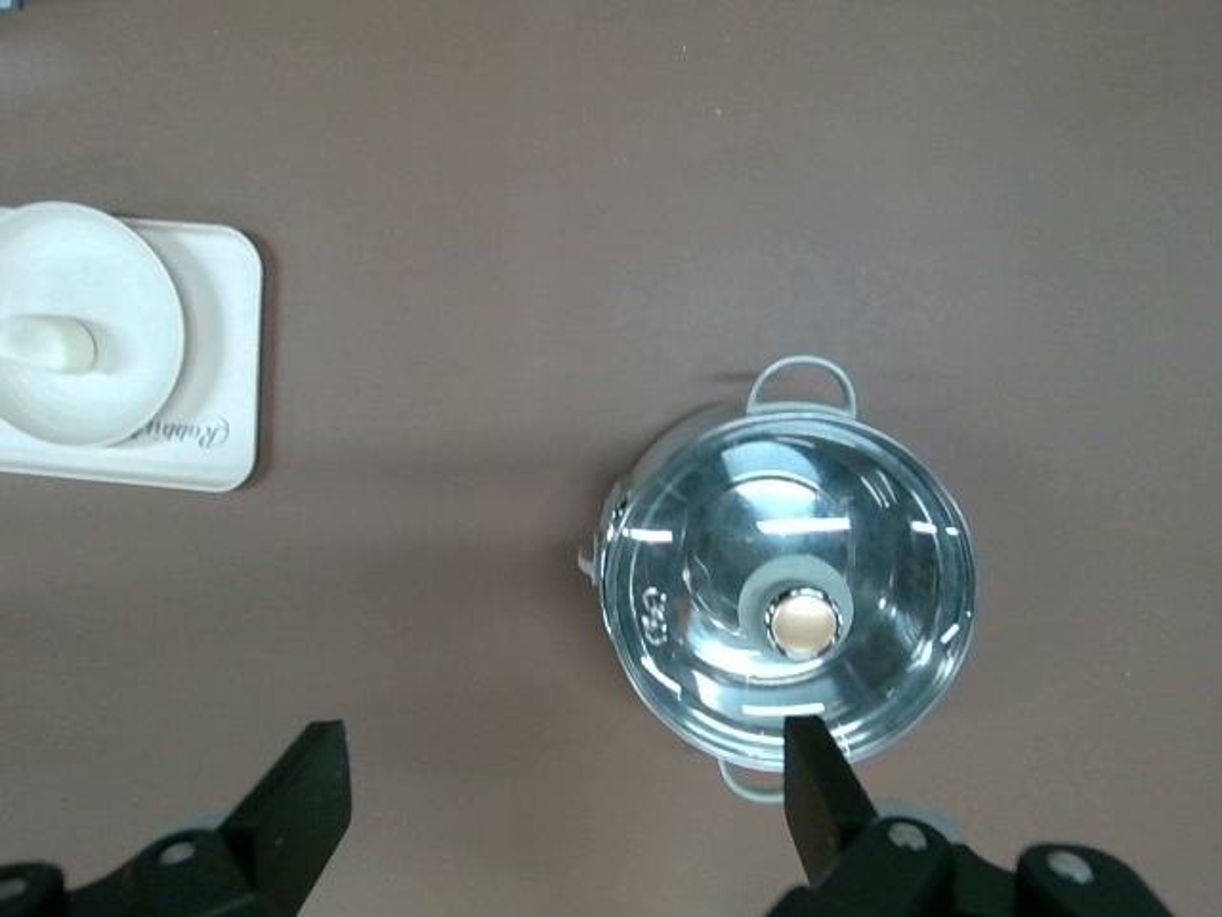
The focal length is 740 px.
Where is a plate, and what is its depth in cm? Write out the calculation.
Location: (73, 262)
Opposite edges: (92, 209), (92, 444)
Apparent span = 444 - 209 = 235 px
Real span ~ 19.6 cm
Distance from the camera = focal length * real span / apparent span = 740 * 19.6 / 235 = 61.7 cm
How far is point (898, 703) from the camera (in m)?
0.51
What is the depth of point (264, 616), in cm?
64.5
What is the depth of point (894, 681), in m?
0.51
